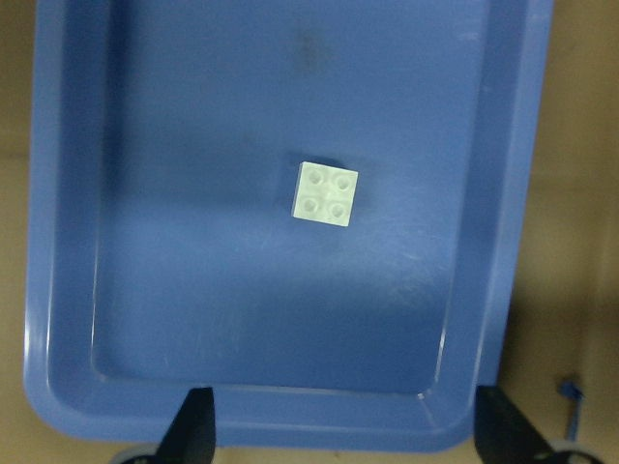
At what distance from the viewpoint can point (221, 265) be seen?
0.886 feet

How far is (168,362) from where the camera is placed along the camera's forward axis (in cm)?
27.4

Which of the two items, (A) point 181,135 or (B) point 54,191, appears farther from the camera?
(A) point 181,135

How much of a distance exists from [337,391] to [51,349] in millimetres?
166

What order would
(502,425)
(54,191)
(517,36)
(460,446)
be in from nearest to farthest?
(502,425), (54,191), (517,36), (460,446)

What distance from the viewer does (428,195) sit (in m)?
0.28

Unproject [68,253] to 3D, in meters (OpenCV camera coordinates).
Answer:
(-0.130, 0.011, 0.240)

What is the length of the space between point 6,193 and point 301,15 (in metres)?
0.20

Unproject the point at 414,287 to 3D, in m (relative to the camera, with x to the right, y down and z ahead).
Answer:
(0.065, 0.034, 0.285)

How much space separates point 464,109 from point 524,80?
0.121 feet

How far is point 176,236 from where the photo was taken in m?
0.27

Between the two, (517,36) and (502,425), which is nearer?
(502,425)

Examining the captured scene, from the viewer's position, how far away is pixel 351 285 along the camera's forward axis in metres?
0.28

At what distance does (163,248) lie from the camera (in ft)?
0.87

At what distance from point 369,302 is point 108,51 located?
0.691ft

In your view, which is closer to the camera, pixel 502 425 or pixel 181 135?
pixel 502 425

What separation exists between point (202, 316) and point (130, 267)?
0.169 ft

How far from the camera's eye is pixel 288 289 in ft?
0.91

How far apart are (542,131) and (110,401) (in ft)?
1.01

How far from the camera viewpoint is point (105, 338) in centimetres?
26.7

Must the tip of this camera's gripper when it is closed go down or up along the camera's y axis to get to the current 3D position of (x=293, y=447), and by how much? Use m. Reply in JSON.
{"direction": "down", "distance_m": 0.065}

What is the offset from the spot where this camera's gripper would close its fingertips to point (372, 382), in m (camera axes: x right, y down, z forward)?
(0.027, 0.039, 0.130)

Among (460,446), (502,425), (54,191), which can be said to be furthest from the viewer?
(460,446)

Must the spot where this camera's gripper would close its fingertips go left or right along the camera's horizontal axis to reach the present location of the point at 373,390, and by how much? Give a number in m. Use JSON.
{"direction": "right", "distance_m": 0.028}

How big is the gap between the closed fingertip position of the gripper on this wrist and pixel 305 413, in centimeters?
11.9

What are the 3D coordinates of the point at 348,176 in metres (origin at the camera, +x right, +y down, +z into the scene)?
(0.021, -0.032, 0.252)

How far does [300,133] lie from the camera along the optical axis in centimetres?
26.6
